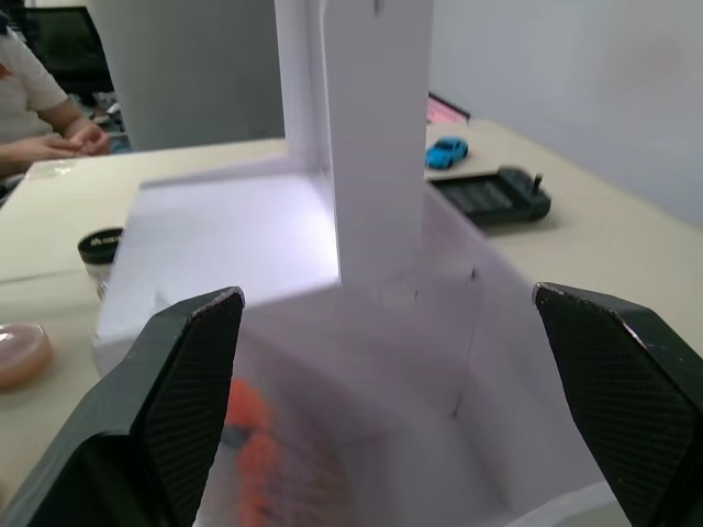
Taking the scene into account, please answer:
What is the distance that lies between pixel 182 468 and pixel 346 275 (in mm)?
122

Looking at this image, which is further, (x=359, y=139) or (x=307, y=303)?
(x=307, y=303)

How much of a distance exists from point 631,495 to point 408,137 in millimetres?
122

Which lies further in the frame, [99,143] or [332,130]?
[99,143]

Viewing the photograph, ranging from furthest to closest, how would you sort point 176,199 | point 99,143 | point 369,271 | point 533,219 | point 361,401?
point 99,143, point 533,219, point 176,199, point 361,401, point 369,271

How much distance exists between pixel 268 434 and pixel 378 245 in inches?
3.57

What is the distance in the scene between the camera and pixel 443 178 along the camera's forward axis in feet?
1.74

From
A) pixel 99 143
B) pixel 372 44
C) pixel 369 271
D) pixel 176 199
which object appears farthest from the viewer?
pixel 99 143

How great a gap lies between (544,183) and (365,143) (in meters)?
0.48

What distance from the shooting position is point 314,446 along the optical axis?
211mm

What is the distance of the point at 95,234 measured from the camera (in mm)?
423

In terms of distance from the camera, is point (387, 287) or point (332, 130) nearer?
point (332, 130)

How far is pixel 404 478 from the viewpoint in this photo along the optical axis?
0.736 ft

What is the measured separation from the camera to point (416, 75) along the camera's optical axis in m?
0.14

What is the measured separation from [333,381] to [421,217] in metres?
0.09

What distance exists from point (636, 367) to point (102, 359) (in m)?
0.18

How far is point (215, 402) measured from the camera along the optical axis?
8.0 centimetres

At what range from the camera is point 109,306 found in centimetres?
18.7

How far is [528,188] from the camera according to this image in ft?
1.66

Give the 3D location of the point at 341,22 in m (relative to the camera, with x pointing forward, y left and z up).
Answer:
(0.130, 0.003, 0.071)

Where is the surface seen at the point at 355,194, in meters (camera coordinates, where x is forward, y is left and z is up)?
(0.164, -0.001, 0.024)

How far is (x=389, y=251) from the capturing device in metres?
0.18

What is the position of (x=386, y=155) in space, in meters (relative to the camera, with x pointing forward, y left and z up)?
(0.158, -0.012, 0.038)
